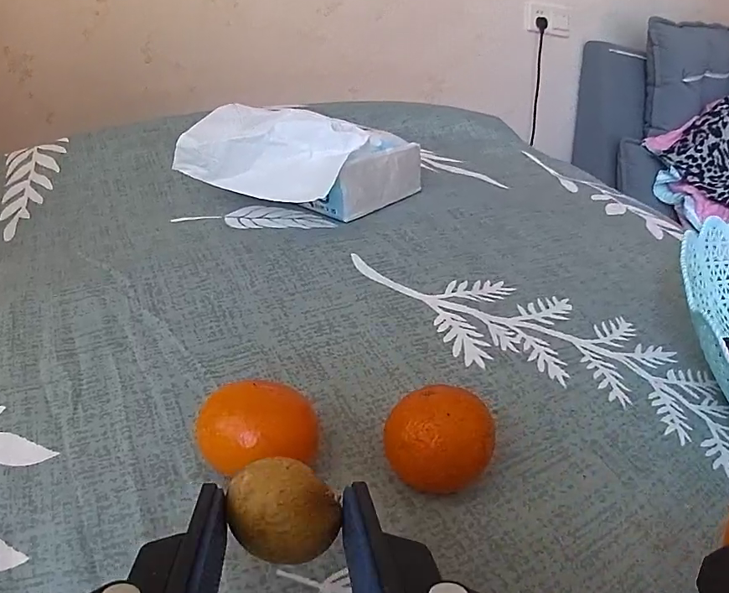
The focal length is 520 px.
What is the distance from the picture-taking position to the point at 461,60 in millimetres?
1231

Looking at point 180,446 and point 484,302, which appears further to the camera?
point 484,302

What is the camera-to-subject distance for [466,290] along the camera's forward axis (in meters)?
0.284

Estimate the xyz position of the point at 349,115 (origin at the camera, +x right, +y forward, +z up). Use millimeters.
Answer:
(-11, 532, 195)

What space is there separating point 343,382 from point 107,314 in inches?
5.06

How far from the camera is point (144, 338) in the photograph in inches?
9.10

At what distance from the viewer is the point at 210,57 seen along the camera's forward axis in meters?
0.960

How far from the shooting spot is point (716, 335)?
0.186 meters

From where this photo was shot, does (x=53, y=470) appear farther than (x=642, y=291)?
No

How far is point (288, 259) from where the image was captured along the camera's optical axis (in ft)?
0.965

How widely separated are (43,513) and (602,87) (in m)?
1.676

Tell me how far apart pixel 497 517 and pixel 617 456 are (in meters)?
0.066

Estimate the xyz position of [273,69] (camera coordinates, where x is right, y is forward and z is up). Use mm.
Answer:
(-179, 1035, 498)

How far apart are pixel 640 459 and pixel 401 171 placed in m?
0.254

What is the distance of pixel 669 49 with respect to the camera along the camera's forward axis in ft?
4.012

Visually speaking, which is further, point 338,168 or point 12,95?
point 12,95

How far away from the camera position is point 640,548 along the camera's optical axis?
6.06 inches

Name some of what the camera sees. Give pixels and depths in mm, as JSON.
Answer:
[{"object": "table", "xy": [122, 317], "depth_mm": 242}, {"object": "small brown-green kiwi", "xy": [283, 510], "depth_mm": 106}, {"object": "tissue pack", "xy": [302, 163], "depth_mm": 319}]
